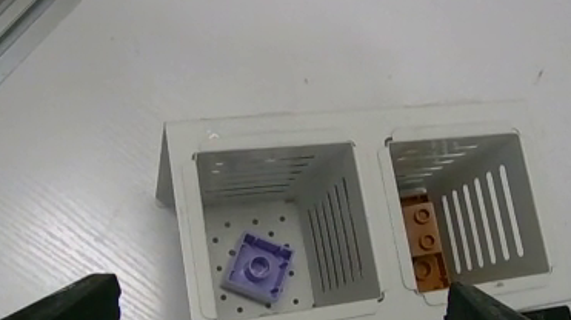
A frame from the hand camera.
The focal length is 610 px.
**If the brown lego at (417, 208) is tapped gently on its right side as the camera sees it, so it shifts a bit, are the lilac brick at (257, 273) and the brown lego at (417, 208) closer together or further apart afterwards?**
closer together

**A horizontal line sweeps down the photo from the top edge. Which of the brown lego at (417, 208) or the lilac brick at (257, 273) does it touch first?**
the brown lego

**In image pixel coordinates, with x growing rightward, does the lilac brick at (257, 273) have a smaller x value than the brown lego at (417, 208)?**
yes

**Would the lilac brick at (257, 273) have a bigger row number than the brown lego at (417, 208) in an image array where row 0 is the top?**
yes

